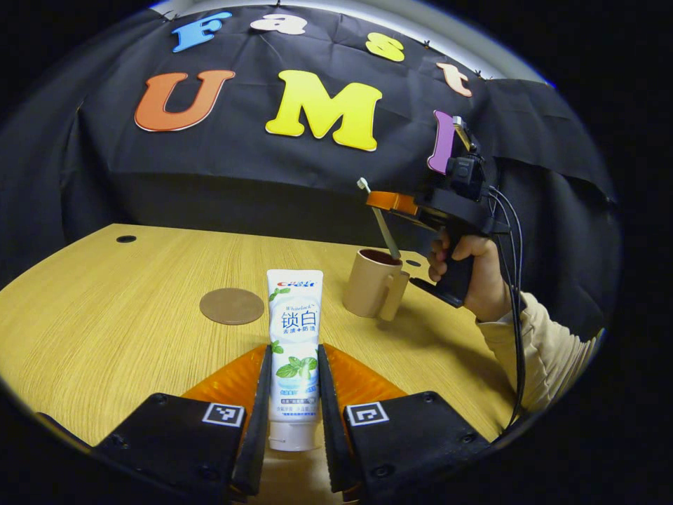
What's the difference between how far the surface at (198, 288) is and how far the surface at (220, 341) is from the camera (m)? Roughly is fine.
0.09 m

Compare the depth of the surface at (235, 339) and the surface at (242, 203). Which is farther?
the surface at (242, 203)

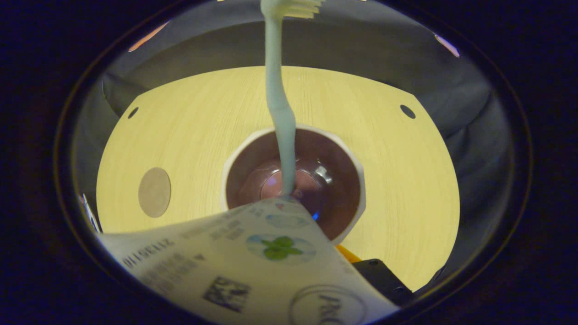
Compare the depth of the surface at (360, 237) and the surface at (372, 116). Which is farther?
the surface at (372, 116)

